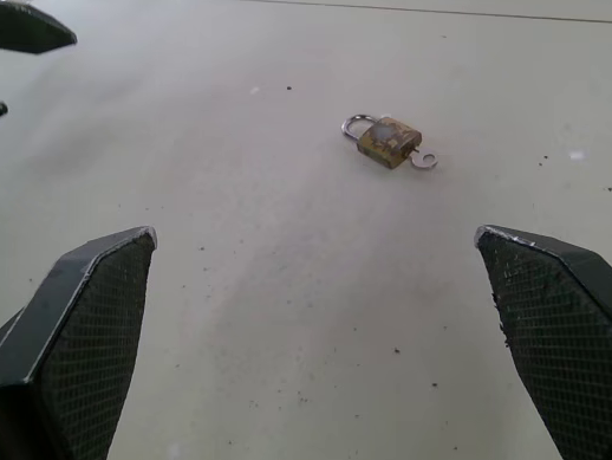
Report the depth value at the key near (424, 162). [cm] 21.6 cm.
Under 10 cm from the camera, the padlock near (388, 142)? No.
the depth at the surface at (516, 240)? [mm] 89 mm.
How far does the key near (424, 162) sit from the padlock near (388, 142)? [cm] 2.1 cm.
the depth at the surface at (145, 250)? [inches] 3.7 in.
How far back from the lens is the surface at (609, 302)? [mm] 68 mm.
